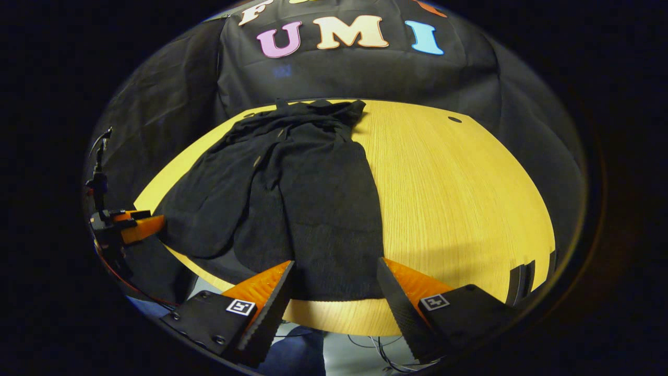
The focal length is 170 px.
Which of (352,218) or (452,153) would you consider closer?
(352,218)

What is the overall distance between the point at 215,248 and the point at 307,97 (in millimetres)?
965

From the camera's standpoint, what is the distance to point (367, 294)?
0.420ft

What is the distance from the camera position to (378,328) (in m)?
0.105

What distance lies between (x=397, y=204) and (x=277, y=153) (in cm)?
20.1

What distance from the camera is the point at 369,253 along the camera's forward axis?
15.5 cm

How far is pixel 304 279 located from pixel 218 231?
12.4 centimetres

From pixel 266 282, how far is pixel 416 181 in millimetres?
225

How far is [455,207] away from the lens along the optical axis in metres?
0.179

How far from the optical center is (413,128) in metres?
0.353

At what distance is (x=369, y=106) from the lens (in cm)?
50.9

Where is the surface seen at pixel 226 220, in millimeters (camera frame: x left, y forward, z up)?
(129, 186, -22)

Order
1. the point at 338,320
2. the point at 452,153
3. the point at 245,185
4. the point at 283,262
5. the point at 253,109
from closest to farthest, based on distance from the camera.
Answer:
1. the point at 338,320
2. the point at 283,262
3. the point at 245,185
4. the point at 452,153
5. the point at 253,109

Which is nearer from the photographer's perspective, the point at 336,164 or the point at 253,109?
the point at 336,164

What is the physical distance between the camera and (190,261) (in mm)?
155

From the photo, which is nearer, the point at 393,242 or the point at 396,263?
the point at 396,263

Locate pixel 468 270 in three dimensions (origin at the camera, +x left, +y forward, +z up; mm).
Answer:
(-144, 122, -79)

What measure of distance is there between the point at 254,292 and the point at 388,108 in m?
0.637

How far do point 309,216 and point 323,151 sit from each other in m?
0.140

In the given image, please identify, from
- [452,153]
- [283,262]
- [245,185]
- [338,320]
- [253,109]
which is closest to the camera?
[338,320]

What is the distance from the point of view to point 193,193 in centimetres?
22.9

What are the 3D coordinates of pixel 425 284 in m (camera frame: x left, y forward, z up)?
(-0.064, 0.090, -0.061)

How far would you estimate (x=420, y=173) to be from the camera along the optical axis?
0.231 metres
